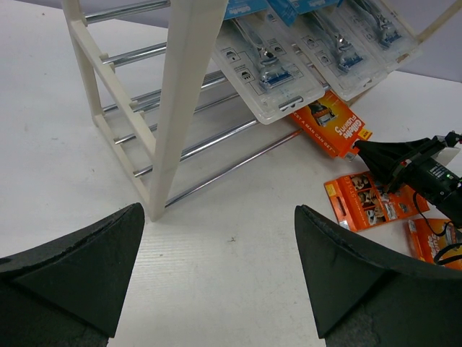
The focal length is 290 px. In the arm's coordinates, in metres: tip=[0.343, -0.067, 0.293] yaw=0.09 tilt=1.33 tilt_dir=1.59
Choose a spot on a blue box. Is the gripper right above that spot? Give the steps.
Blue box: at (287, 16)
Spot straight below the gripper: (170, 269)
Error right in the picture ≈ 0.093 m
Error up in the picture ≈ 0.279 m
Picture right, in the arm's axes = (cos(yaw), sin(yaw)) = (cos(0.09), sin(0.09)) = (0.996, 0.090)
Picture up, in the arm's axes = (-sin(yaw), cos(yaw)) = (-0.090, 0.996)
Move = error right · picture right + error up · picture up = 0.093 · (0.996, 0.090) + 0.279 · (-0.090, 0.996) = (0.068, 0.286) m
Goal = tip + move = (0.343, -0.067) + (0.068, 0.286) = (0.411, 0.219) m
Length of the move = √(0.068² + 0.286²) = 0.294 m
Lined up (within 0.02 m)? 0.294 ≥ 0.02, so no
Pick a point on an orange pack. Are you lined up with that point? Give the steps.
Orange pack: at (328, 119)
Spot straight below the gripper: (170, 269)
Error right in the picture ≈ 0.244 m
Error up in the picture ≈ 0.260 m
Picture right, in the arm's axes = (cos(yaw), sin(yaw)) = (cos(0.09), sin(0.09)) = (0.996, 0.090)
Picture up, in the arm's axes = (-sin(yaw), cos(yaw)) = (-0.090, 0.996)
Move = error right · picture right + error up · picture up = 0.244 · (0.996, 0.090) + 0.260 · (-0.090, 0.996) = (0.220, 0.281) m
Goal = tip + move = (0.343, -0.067) + (0.220, 0.281) = (0.563, 0.214) m
Length of the move = √(0.220² + 0.281²) = 0.357 m
Lined up (within 0.02 m)? 0.357 ≥ 0.02, so no
